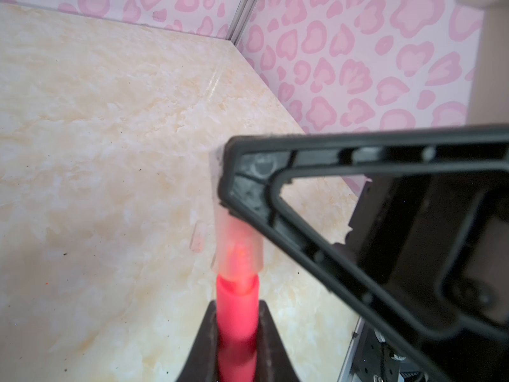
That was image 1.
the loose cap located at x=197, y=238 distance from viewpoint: 28.3 cm
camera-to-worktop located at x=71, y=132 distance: 25.9 cm
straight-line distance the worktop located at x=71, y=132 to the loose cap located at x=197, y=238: 21.0 cm
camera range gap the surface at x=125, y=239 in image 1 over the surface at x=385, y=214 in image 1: 15.5 cm
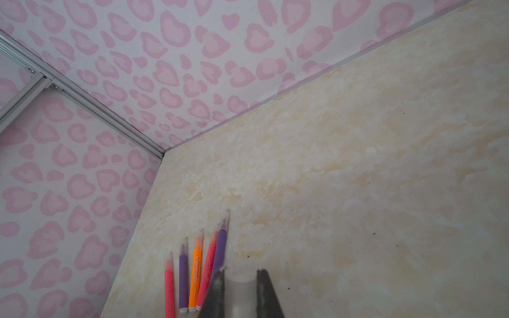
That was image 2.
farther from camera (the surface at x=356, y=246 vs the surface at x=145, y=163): the surface at x=145, y=163
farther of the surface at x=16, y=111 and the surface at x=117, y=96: the surface at x=117, y=96
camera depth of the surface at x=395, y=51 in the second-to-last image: 51.8 cm
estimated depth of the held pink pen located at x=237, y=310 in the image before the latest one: 6.8 cm
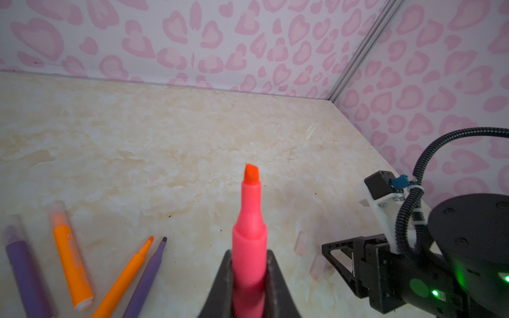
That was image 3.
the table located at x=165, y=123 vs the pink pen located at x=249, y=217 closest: the pink pen
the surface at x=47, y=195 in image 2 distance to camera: 53.1 cm
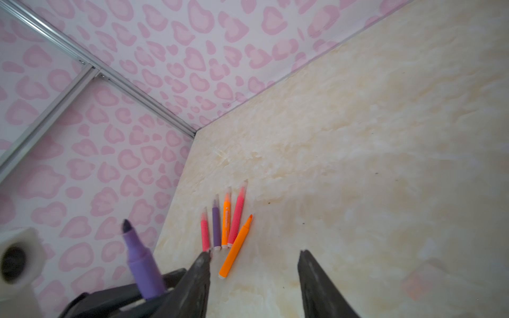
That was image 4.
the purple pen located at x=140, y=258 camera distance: 12.2 cm
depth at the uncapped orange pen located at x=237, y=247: 34.4 cm
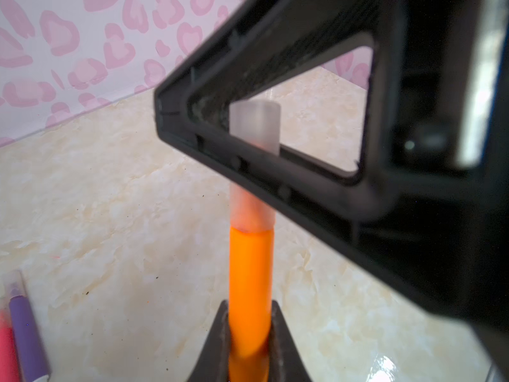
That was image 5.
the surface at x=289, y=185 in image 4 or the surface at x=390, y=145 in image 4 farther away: the surface at x=289, y=185 in image 4
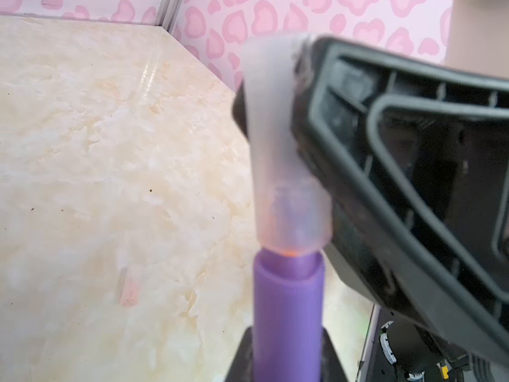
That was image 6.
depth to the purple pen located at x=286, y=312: 6.2 cm
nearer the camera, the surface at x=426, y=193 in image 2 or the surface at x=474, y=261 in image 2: the surface at x=474, y=261 in image 2
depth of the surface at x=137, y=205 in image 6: 39.6 cm
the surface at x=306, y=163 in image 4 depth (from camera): 33.8 cm
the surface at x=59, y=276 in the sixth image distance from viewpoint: 30.7 cm
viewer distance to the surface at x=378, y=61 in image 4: 33.6 cm
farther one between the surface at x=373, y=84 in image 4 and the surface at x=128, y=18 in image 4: the surface at x=128, y=18 in image 4
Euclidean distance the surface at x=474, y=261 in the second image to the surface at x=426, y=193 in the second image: 7.2 cm
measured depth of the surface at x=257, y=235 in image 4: 33.9 cm
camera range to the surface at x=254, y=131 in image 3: 47.7 cm
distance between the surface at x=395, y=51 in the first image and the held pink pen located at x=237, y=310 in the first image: 64.7 cm
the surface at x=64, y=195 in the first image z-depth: 22.2 cm
